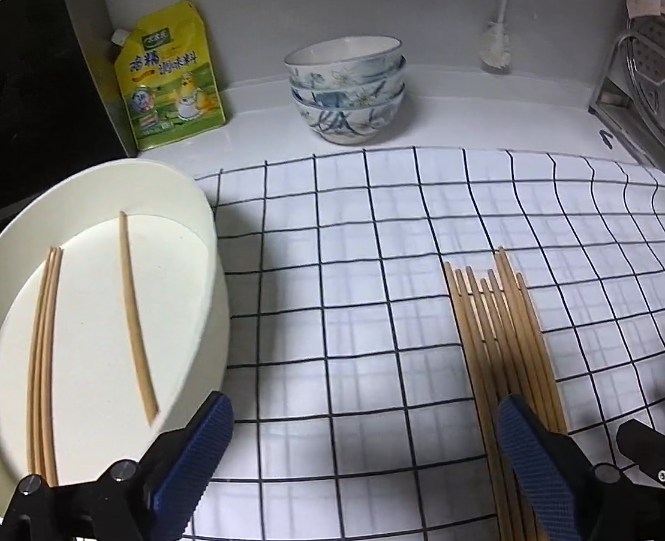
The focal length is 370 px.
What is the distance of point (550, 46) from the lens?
14.64 inches

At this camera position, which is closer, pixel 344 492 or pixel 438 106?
pixel 344 492

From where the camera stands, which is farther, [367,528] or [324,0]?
[324,0]

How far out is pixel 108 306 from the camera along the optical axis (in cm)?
25.0

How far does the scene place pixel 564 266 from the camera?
0.873 ft

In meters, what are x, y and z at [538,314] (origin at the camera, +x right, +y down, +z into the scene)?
(0.153, 0.031, 0.243)

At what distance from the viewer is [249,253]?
29.7 centimetres

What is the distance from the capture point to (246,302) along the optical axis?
10.65 inches

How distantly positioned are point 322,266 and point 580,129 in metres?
0.42

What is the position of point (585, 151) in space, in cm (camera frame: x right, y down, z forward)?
(31.7, -16.1, 37.1)

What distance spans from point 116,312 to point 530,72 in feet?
1.85

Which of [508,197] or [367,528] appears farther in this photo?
[508,197]

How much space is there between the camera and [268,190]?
13.05 inches

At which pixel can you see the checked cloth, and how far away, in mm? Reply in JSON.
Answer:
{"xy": [366, 254], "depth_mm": 287}

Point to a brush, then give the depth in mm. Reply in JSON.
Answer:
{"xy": [498, 44], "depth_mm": 367}

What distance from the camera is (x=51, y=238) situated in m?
0.29

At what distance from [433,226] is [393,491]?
0.21 m

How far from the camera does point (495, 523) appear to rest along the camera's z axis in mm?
162

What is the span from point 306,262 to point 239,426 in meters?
0.13

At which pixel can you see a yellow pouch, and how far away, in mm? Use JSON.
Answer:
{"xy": [168, 80], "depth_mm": 378}
